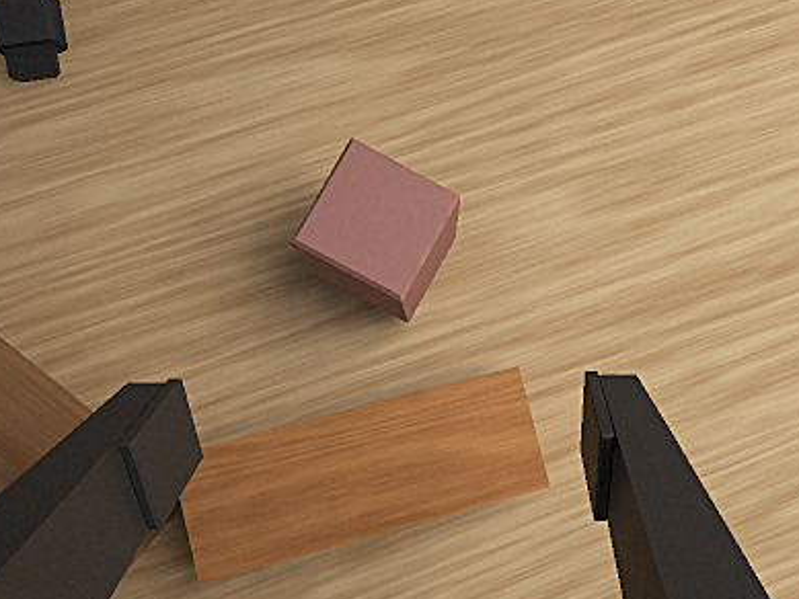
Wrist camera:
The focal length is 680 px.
[INFO] fingertip-to-block at 360,474 distance: 8cm.
[INFO] the plug forward distance from tips along the approach axis: 13cm.
[INFO] the block at 378,230 distance (gripper tips): 7cm.
[INFO] gripper-frame in-plane gripper move to the plug: Left 12cm, then up 6cm.
